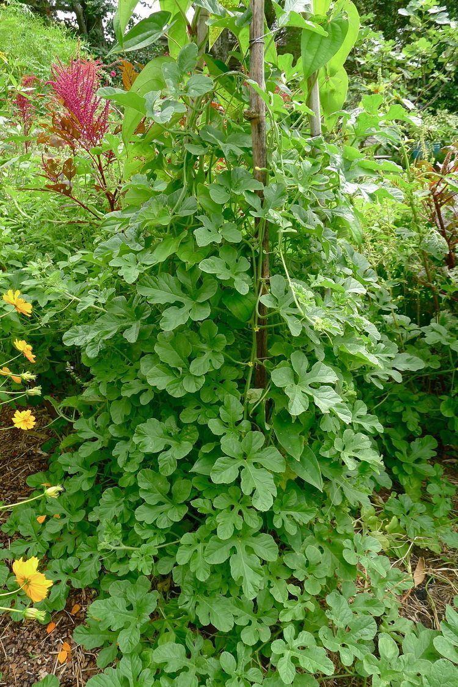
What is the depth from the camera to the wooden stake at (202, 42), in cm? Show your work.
Opposite edges: (202, 8), (201, 68)
Actual size across the view ≈ 14.8 cm
Apparent size = √((202 − 201)² + (68 − 8)²) = 60 px
Focal length ≈ 440 px
Distance = focal length × actual size ÷ apparent size = 440 × 14.8 ÷ 60 = 108.5 cm
